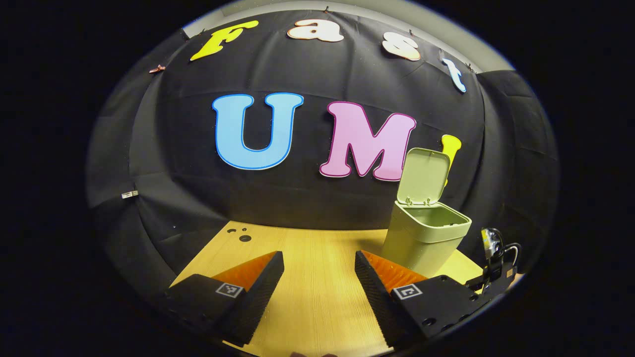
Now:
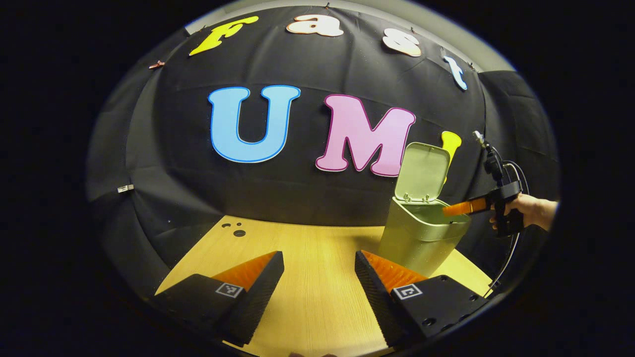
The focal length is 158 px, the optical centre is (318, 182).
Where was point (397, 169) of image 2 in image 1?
[398, 173]
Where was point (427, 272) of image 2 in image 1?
[428, 273]
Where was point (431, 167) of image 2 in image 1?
[432, 171]
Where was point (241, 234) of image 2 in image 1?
[247, 239]
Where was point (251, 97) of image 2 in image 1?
[255, 104]
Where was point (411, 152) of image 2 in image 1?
[412, 157]
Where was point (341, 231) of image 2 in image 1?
[345, 235]
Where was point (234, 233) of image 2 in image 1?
[240, 238]
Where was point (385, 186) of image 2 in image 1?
[388, 191]
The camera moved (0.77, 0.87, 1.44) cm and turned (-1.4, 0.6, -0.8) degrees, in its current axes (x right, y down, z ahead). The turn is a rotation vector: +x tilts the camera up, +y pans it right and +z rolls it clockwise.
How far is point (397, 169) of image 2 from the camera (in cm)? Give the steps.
Match in image 1: (398, 173)
Lens distortion: too large to triangulate
Depth ≈ 54.5 cm
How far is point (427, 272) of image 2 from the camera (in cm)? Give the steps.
Match in image 1: (428, 273)
Lens distortion: too large to triangulate
Depth ≈ 29.8 cm
